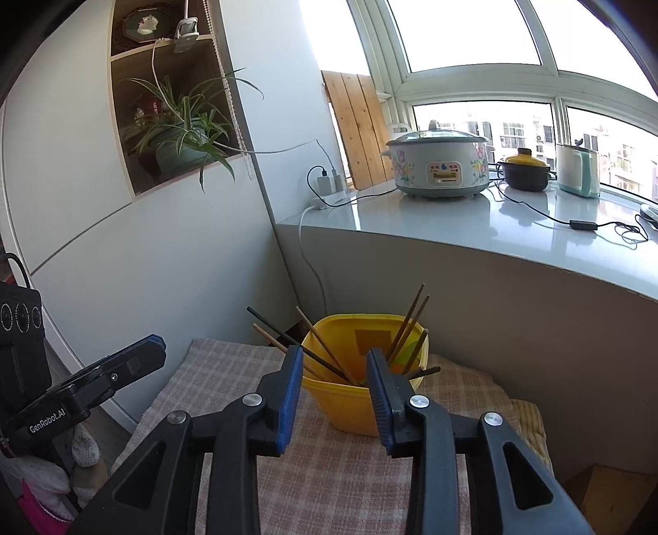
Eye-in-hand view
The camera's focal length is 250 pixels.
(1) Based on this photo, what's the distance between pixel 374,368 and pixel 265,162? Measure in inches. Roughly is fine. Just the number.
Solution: 24
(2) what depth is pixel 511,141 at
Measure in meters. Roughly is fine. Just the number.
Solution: 0.68
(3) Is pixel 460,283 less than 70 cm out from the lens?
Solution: Yes.
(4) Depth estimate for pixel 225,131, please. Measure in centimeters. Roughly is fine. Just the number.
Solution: 47
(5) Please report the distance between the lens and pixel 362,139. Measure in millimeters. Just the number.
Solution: 760
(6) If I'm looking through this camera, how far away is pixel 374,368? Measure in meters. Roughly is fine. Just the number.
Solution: 0.10
